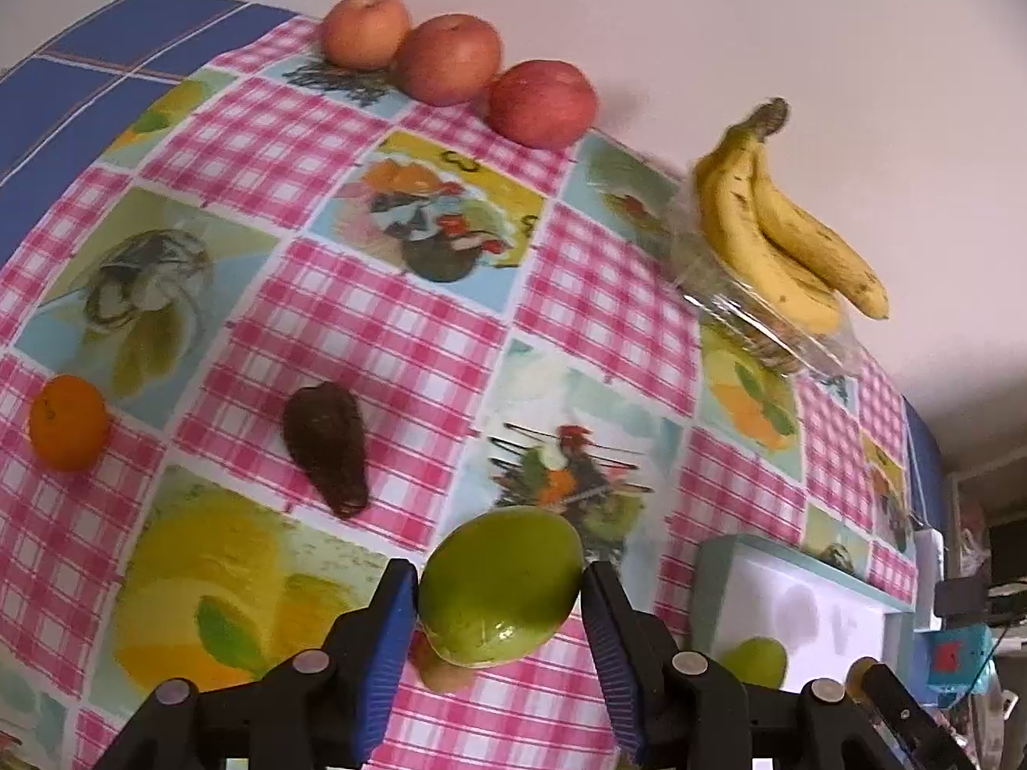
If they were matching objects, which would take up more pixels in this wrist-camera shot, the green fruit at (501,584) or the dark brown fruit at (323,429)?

The green fruit.

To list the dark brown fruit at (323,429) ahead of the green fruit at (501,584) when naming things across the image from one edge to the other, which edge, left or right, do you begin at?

Left.

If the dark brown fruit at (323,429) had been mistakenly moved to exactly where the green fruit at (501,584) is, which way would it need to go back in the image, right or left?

Left.

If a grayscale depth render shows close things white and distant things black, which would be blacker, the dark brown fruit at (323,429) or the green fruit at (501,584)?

The dark brown fruit.

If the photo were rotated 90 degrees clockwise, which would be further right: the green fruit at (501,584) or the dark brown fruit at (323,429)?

The dark brown fruit.

